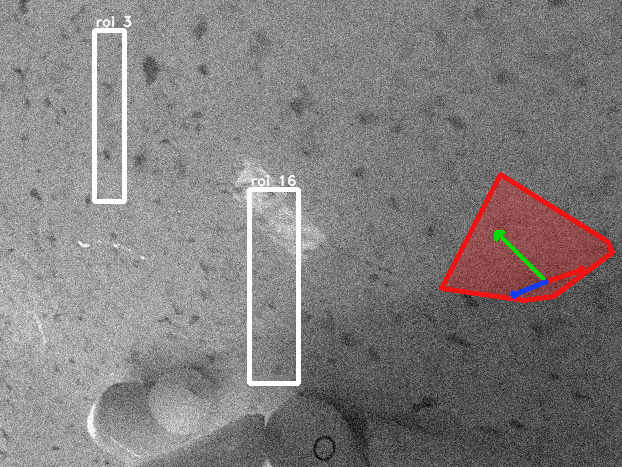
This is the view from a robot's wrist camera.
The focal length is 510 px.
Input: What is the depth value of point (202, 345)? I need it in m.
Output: Point (202, 345) appears at a camera distance of 0.101 metres.
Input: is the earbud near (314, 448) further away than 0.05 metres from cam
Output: yes
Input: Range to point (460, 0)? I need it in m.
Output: From where the picture was taken, point (460, 0) is about 0.066 metres away.
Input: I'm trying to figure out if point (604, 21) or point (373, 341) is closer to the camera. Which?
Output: Looking at point (604, 21) and point (373, 341), what sits nearer the lens is point (604, 21).
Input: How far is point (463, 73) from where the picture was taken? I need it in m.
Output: By my estimate, point (463, 73) is 0.069 metres from the camera.
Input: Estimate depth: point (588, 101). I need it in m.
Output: In this image, the depth of point (588, 101) is roughly 0.065 metres.
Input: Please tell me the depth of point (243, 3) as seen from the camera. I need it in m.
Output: From the lens, point (243, 3) is about 0.077 metres away.
